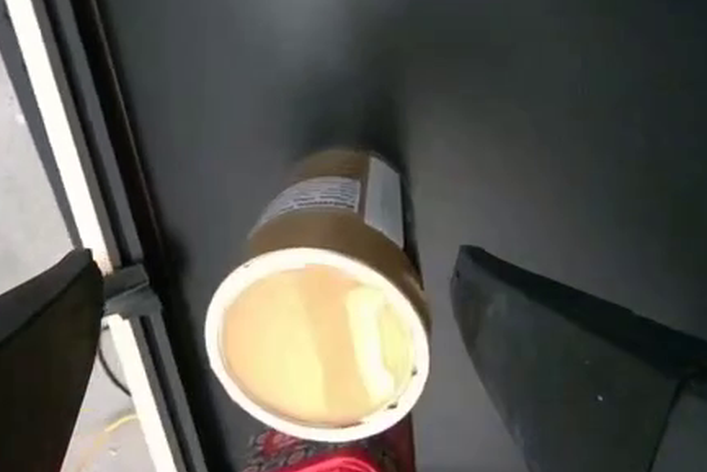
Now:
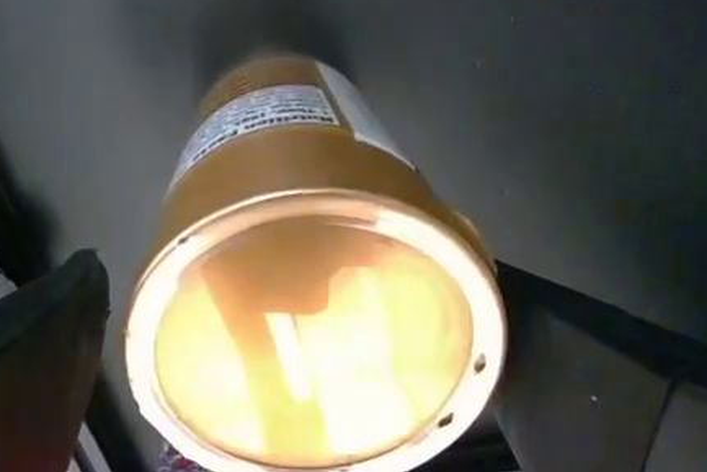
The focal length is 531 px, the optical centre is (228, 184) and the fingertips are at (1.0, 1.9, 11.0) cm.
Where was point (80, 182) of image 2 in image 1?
[212, 228]
